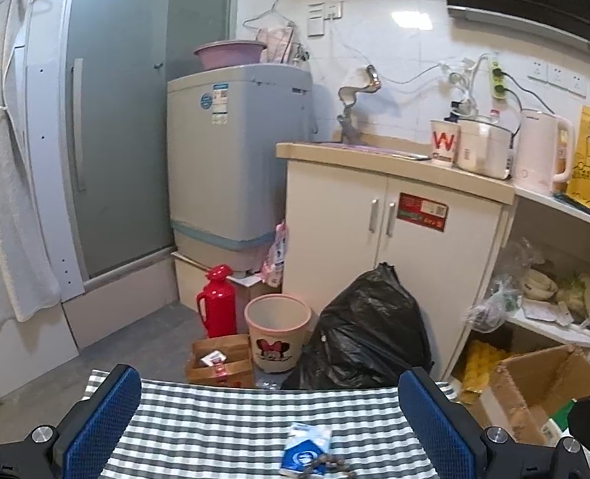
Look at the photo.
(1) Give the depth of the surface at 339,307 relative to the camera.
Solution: 93.7cm
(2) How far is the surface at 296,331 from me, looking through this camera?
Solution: 102.0cm
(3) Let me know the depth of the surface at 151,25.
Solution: 102.9cm
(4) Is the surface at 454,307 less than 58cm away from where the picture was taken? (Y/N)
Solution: N
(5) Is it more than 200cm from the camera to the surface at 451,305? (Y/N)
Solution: N
